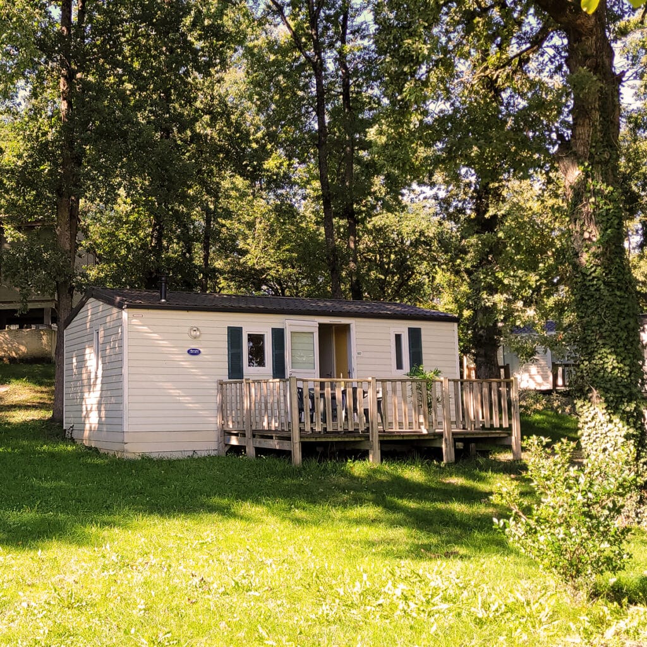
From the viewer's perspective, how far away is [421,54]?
10.3 m

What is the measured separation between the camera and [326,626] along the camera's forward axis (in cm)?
487

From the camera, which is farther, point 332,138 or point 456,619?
point 332,138

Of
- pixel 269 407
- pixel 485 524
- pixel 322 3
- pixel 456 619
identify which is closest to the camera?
pixel 456 619

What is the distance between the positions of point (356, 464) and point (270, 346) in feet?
12.9

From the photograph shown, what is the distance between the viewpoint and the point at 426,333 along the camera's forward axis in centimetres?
1628

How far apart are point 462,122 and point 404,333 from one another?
5511 mm

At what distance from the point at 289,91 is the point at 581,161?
1525cm

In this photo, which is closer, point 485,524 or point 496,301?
point 485,524

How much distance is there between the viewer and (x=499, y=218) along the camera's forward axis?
65.7 feet

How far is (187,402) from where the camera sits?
13734 millimetres

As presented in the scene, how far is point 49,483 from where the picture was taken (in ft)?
34.3

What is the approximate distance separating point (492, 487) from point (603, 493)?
597 cm

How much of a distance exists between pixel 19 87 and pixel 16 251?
4.60 metres

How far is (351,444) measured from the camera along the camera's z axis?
41.8 ft

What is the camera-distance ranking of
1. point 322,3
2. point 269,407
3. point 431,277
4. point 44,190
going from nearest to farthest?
point 269,407, point 44,190, point 322,3, point 431,277

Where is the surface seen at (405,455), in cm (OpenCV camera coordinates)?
(167, 269, 1396)

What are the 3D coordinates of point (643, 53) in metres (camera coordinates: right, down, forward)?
(9.15, -7.72, 19.55)

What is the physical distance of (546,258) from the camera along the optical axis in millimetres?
14688

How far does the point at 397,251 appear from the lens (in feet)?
90.0

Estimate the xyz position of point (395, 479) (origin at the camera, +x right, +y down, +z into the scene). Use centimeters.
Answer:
(119, 256, 1124)

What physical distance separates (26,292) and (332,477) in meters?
10.4

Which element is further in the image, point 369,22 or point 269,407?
point 369,22
